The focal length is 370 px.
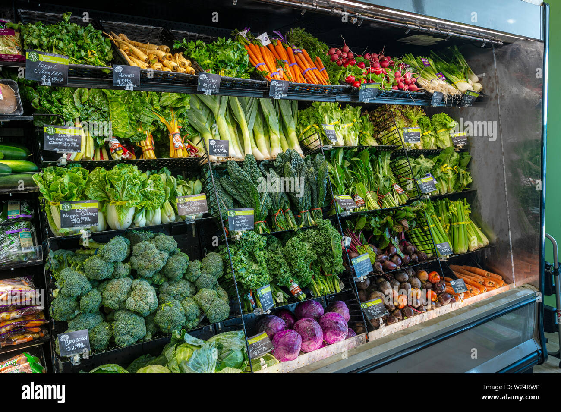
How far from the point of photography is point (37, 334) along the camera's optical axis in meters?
2.13

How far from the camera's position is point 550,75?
4766mm

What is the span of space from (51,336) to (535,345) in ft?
13.2

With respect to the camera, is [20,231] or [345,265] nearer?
[20,231]

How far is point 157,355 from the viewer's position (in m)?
2.48

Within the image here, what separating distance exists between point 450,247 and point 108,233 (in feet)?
10.1

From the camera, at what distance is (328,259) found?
2799mm

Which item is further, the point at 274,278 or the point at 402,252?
the point at 402,252

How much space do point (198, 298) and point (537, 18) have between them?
3.64 m

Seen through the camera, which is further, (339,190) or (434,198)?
(434,198)

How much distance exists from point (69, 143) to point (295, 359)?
6.27ft

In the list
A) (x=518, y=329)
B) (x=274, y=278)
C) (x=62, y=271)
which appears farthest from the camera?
(x=518, y=329)

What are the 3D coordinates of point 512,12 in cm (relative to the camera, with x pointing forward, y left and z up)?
(304, -191, 159)

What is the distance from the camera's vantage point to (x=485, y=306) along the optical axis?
325cm

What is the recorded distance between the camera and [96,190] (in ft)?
6.87

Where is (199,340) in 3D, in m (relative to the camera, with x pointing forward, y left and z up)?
(2.14, 0.47, -0.78)

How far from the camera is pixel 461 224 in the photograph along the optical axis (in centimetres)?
384

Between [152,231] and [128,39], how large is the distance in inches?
53.1

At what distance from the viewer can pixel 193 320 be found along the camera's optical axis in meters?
2.22

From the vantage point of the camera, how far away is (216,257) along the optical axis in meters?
2.48

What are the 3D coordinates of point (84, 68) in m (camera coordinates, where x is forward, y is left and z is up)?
(1.95, 1.04, 0.73)

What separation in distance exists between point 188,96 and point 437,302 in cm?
272

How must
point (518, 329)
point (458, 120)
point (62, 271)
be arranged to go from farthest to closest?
point (458, 120) > point (518, 329) > point (62, 271)
